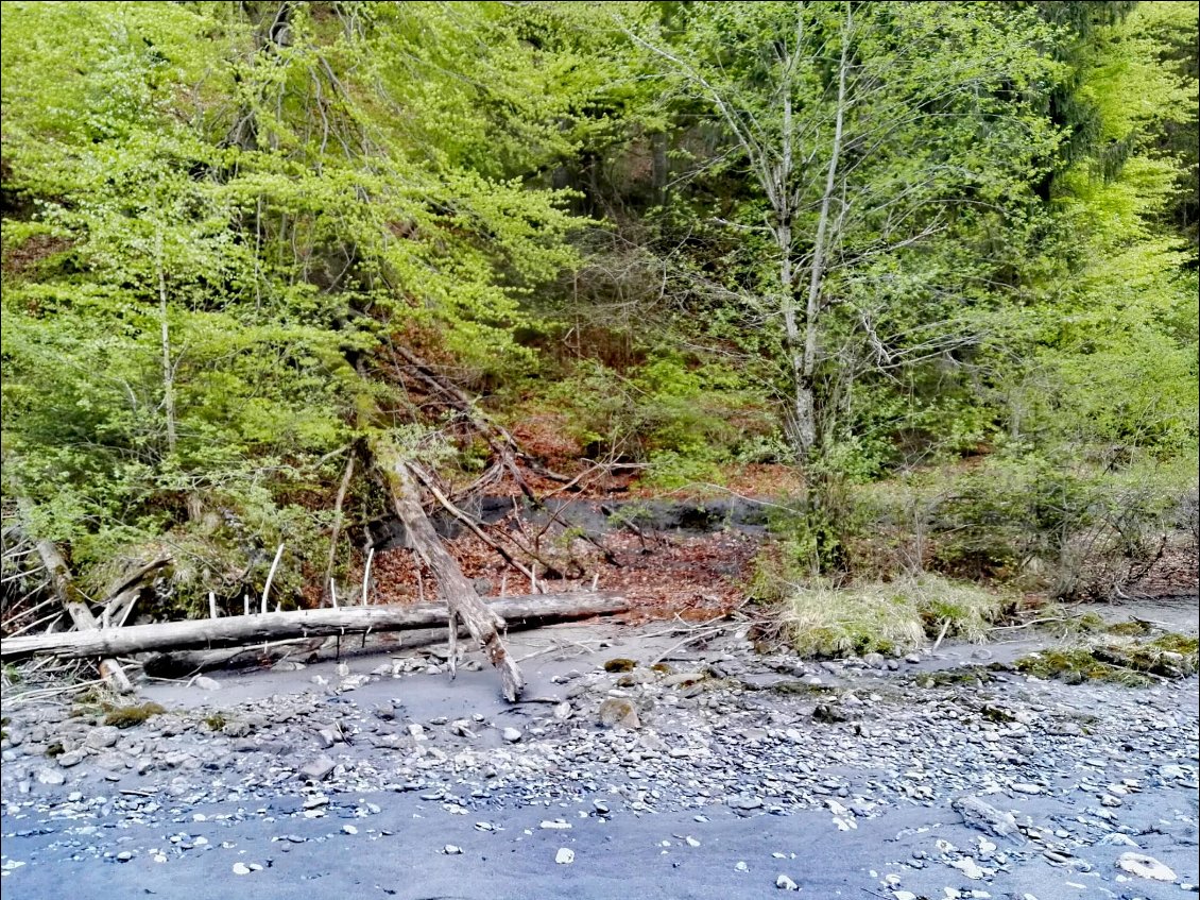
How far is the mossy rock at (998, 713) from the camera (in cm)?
537.9
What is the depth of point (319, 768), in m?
4.81
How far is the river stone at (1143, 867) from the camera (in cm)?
361.9
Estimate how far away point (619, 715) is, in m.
5.55
